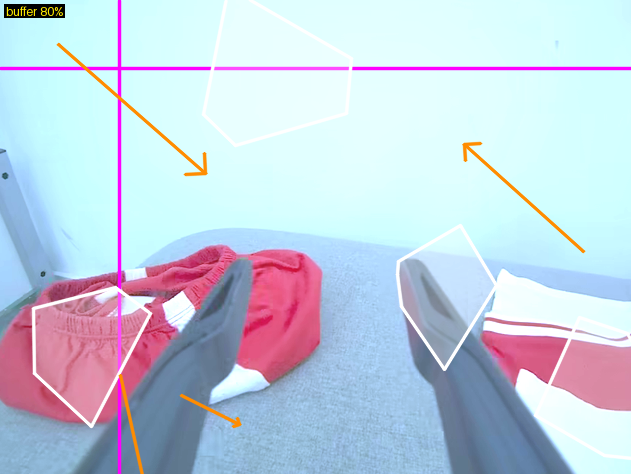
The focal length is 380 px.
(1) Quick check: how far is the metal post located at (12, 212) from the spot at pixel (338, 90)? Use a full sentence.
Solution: distance from the metal post located at (12, 212) to the spot at pixel (338, 90) is roughly 0.658 m
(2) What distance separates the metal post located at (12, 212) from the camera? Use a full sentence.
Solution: The depth of the metal post located at (12, 212) is 0.700 m.
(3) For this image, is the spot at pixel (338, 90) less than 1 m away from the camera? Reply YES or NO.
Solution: YES
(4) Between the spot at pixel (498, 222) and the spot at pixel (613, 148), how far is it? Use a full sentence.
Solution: The Euclidean distance from the spot at pixel (613, 148) to the spot at pixel (498, 222) measures 0.173 m.
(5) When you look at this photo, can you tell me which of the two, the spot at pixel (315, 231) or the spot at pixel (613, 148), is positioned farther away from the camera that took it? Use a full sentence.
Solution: Checking the spot at pixel (315, 231) against the spot at pixel (613, 148), the farther from the camera turns out to be the spot at pixel (315, 231).
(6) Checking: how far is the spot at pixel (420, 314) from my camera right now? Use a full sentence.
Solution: From where the picture was taken, the spot at pixel (420, 314) is about 0.086 m away.
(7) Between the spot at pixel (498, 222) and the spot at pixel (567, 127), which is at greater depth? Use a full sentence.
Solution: Between the spot at pixel (498, 222) and the spot at pixel (567, 127), the one lying at greater depth is the spot at pixel (498, 222).
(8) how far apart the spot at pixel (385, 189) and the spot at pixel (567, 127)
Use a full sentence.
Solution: The spot at pixel (567, 127) lies at a distance from the spot at pixel (385, 189) of about 0.255 m.
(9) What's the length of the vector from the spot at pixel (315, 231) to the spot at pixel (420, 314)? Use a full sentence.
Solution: The spot at pixel (315, 231) and the spot at pixel (420, 314) are 0.547 m apart.
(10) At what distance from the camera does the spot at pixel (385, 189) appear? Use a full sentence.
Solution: The spot at pixel (385, 189) appears at a camera distance of 0.572 m.
